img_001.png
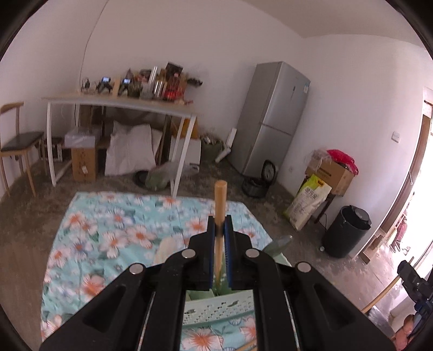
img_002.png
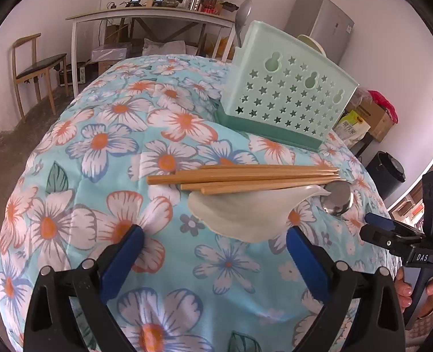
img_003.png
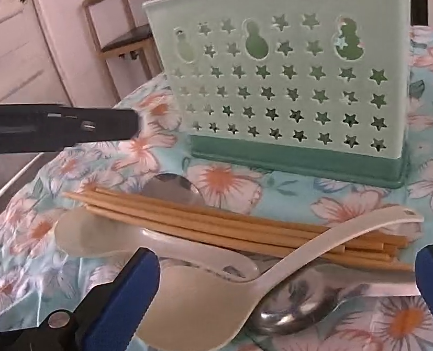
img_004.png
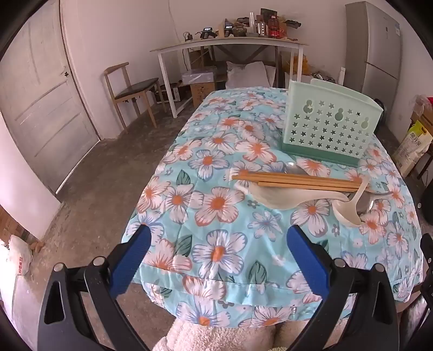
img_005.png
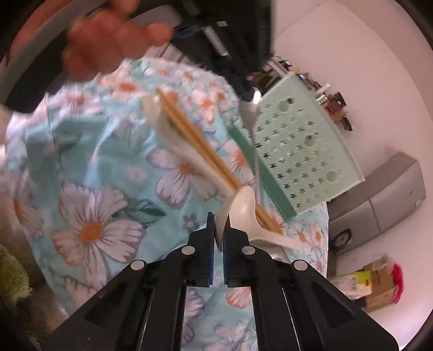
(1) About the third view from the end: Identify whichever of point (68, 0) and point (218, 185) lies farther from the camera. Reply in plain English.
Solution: My answer is point (68, 0).
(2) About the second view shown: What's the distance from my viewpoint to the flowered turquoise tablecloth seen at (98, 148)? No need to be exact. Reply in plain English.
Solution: It's roughly 12 cm from the lens.
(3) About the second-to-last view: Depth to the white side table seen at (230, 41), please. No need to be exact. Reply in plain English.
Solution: Roughly 85 cm.
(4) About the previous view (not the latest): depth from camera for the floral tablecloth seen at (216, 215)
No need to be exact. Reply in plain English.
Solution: 21 cm from the camera.
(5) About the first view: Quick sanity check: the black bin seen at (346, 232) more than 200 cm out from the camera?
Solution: nope
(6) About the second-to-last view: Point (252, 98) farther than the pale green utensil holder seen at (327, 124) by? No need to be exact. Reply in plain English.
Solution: 20 cm.
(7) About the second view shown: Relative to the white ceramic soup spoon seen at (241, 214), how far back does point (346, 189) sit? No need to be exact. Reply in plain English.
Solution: 6 cm behind.
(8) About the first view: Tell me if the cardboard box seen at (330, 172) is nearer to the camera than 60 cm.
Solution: nope
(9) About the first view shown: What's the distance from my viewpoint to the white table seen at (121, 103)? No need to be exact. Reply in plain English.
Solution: Close to 81 cm.
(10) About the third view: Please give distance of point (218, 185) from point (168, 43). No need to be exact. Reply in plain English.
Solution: Around 9 cm.
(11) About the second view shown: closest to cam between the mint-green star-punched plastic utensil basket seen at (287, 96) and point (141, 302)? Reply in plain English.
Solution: The nearer one is point (141, 302).
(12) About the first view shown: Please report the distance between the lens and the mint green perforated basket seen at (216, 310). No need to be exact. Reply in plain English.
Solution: The depth is 17 cm.
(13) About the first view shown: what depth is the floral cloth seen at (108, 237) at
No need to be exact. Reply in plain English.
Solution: 27 cm.
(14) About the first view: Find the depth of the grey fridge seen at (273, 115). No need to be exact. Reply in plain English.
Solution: About 181 cm from the camera.
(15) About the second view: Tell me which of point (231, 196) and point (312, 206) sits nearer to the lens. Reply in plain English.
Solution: Point (231, 196), I think.
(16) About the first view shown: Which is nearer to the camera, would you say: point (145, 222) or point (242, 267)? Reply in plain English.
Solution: The closer one is point (242, 267).
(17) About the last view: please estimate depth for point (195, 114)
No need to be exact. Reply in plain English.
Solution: It's roughly 18 cm from the lens.
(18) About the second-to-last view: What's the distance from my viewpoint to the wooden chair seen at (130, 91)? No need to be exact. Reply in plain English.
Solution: It's about 115 cm away.
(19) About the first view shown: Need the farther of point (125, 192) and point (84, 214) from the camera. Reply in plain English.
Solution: That would be point (125, 192).
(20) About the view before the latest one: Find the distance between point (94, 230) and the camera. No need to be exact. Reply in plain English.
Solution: Somewhere near 75 cm.
